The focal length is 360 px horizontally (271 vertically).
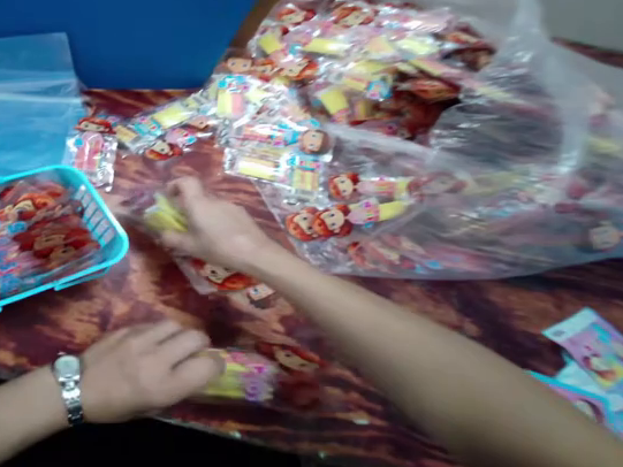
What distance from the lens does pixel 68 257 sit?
0.859ft

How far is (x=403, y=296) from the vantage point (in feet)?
1.84

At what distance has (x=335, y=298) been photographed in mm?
309

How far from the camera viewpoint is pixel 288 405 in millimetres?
380

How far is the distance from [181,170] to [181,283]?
0.634ft

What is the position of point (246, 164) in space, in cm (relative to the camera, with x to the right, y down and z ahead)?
(-7.1, -12.1, 52.3)

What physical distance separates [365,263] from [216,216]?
0.838ft

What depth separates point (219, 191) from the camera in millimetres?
492

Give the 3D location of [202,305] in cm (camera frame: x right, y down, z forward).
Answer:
(-10.7, 10.7, 41.9)

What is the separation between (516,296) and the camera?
0.67 metres

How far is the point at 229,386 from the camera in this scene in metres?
0.35

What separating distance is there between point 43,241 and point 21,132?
266 mm

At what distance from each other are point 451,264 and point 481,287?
0.258 feet

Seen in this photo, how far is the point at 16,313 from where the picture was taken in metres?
0.30

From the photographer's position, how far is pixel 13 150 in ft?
1.13

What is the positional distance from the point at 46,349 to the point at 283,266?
243mm

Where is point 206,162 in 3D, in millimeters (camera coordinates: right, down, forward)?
(-122, -123, 498)
